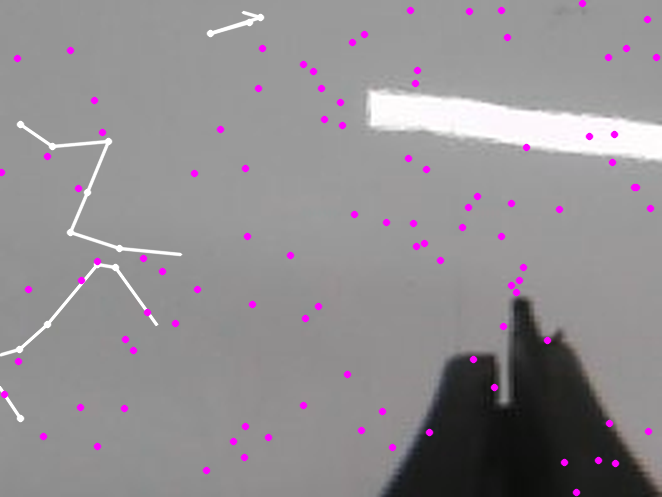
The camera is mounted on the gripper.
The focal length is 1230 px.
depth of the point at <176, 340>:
13 inches
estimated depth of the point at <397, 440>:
13 inches
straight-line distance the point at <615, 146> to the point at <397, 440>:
4 inches
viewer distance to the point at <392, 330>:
13 inches
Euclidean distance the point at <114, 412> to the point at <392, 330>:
3 inches
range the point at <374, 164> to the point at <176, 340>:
3 inches
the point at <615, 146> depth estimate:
13 inches
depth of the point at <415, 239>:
13 inches
